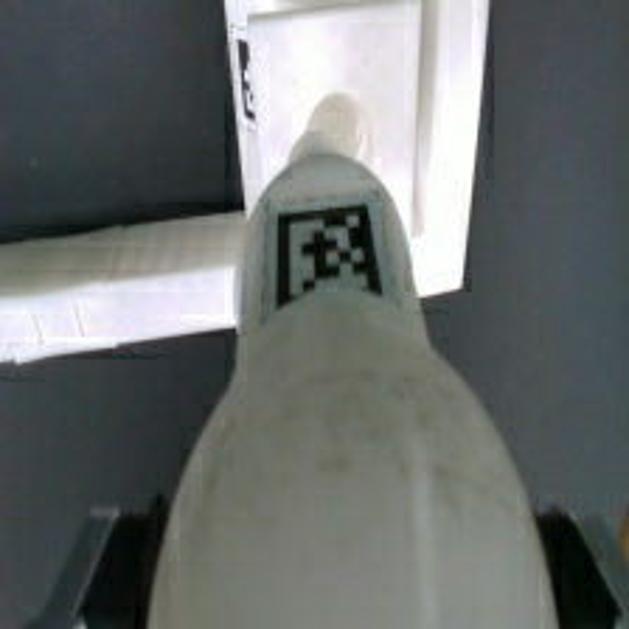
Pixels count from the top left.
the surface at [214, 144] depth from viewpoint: 21.9 centimetres
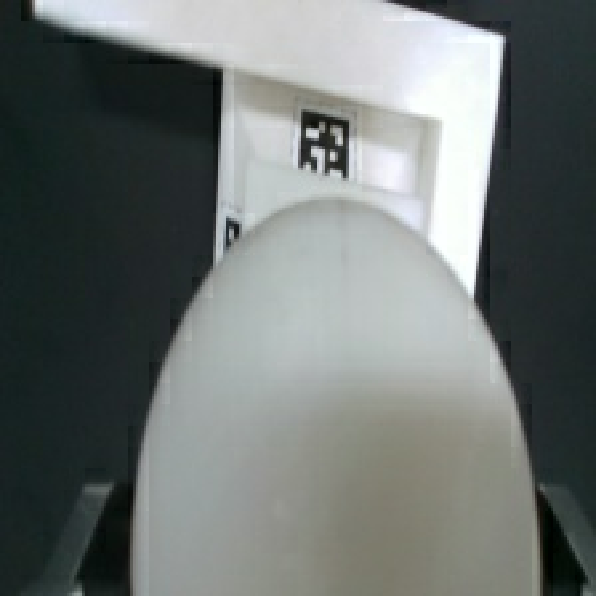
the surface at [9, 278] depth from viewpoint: 19.3 centimetres
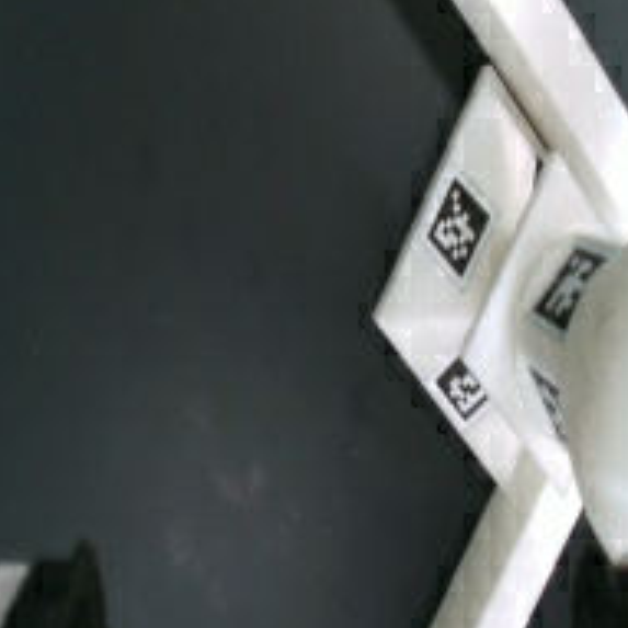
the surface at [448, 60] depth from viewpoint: 24.9 centimetres
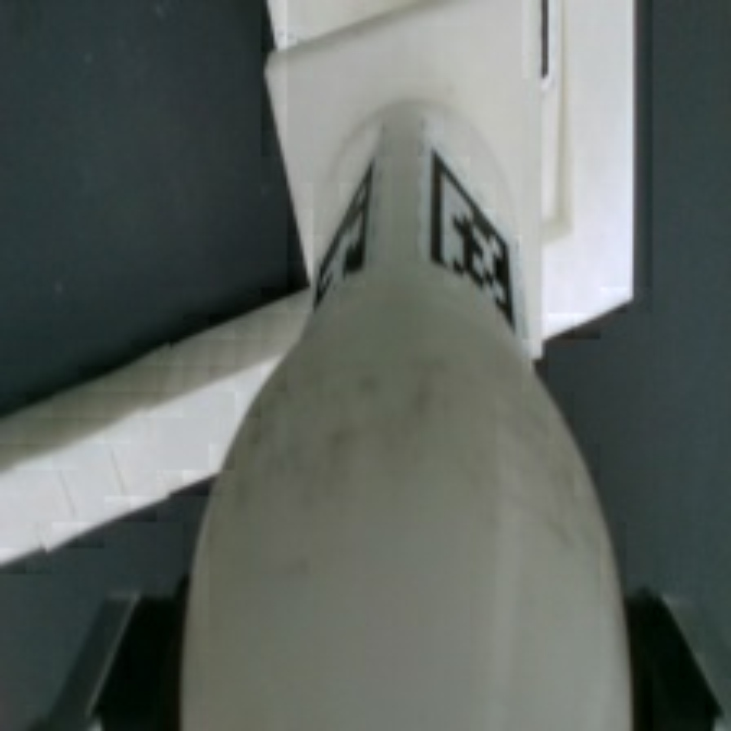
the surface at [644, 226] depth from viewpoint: 20.4 centimetres
